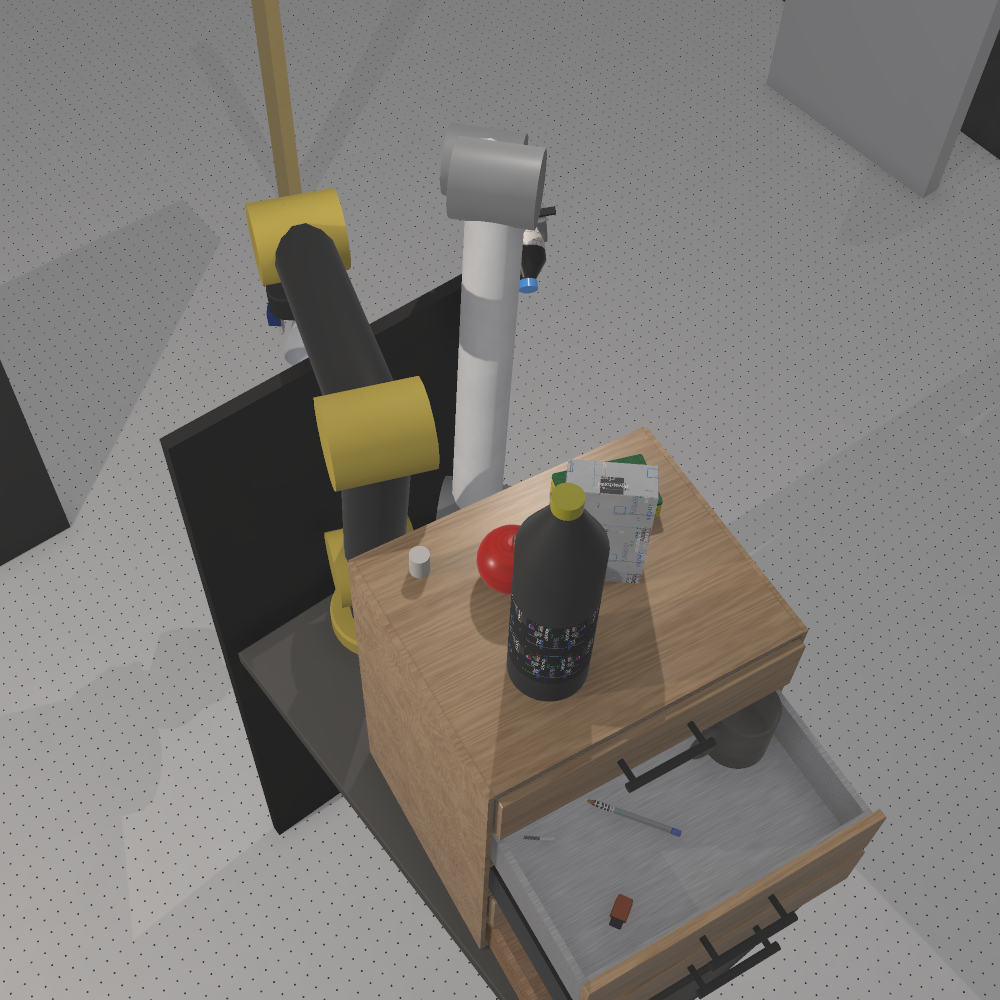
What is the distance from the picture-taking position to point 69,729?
273.2 cm

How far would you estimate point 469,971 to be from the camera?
2.48 metres

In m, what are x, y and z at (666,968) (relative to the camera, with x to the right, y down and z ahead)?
(0.180, 0.508, 1.450)

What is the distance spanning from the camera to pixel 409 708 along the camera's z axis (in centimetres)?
151.1

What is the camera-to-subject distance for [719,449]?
3.19 metres

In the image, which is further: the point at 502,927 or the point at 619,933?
the point at 502,927

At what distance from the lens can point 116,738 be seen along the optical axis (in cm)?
272.4

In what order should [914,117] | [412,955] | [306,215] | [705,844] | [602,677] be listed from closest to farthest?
[602,677] → [705,844] → [306,215] → [412,955] → [914,117]

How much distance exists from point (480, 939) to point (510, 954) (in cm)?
6.1

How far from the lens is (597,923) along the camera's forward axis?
4.805 feet

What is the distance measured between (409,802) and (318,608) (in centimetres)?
38.4

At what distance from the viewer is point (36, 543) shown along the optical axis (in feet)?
9.75

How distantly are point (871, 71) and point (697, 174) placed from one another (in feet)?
1.75

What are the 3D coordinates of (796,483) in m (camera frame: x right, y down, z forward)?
(0.696, -0.039, 3.143)

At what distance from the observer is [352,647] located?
197.8cm

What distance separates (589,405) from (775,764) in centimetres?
177.0

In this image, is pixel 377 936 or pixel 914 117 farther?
pixel 914 117
